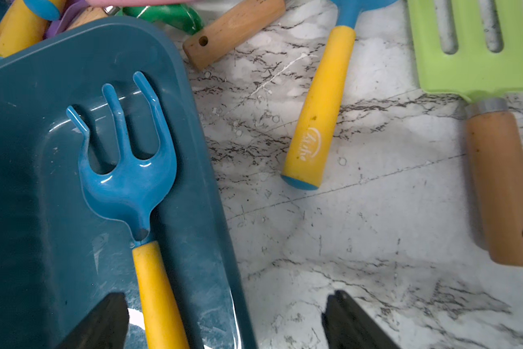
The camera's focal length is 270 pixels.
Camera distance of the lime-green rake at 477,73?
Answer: 179 mm
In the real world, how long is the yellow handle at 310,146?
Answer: 105 mm
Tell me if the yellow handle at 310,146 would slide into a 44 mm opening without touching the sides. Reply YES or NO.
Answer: YES
